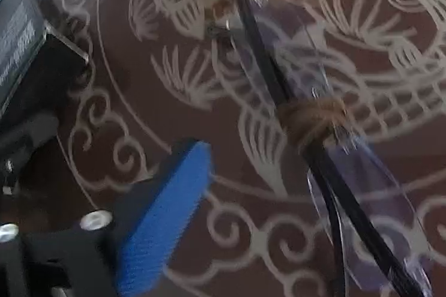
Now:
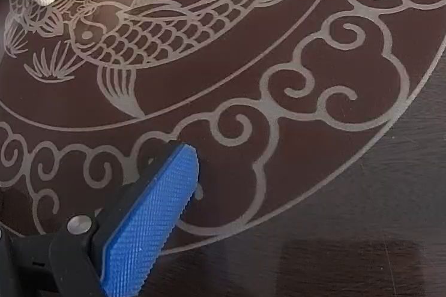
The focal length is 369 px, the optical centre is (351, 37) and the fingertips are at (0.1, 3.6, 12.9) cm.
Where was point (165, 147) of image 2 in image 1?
[300, 238]
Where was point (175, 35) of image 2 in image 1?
[341, 110]
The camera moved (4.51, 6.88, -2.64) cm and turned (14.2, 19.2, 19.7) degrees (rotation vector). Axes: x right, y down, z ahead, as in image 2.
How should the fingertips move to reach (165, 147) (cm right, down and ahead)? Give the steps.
Same point in image 1: (300, 238)
Lens distortion: large, but it has little effect on this depth
With the camera's turn undone = (300, 238) rotated by (-14.2, -19.2, -19.7) degrees = (255, 435)
Parallax in y = 435 − 147 = 288 px
Pixels from centre = 435 − 37 = 398 px
Depth = (focal length × move down − pixels from centre × move ahead) / parallax = (369 × 6.88 − 398 × (-2.64)) / 288 = (2538.72 − (-1050.72)) / 288 = 3589.44 / 288 = 12.5 cm
Right of the camera ≈ -7.2 cm
Down from the camera ≈ 4.2 cm
Offset = (right, down, depth) − fingertips = (-7.2, 4.2, 12.5) − (0.1, 3.6, 12.9) = (-7.3, 0.6, -0.4) cm
Between the fingers? no
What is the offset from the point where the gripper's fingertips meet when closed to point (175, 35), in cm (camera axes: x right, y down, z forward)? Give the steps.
Same point in image 1: (341, 110)
Lens distortion: large, but it has little effect on this depth
With the camera's turn undone = (341, 110) rotated by (-14.2, -19.2, -19.7) degrees = (254, 241)
Parallax in y = 241 − 35 = 206 px
Pixels from centre = 241 − 37 = 204 px
Depth = (focal length × move down − pixels from centre × move ahead) / parallax = (369 × 6.88 − 204 × (-2.64)) / 206 = (2538.72 − (-538.56)) / 206 = 3077.28 / 206 = 14.9 cm
Right of the camera ≈ -7.7 cm
Down from the camera ≈ -0.1 cm
Offset = (right, down, depth) − fingertips = (-7.7, -0.1, 14.9) − (0.1, 3.6, 12.9) = (-7.8, -3.7, 2.0) cm
Between the fingers? no
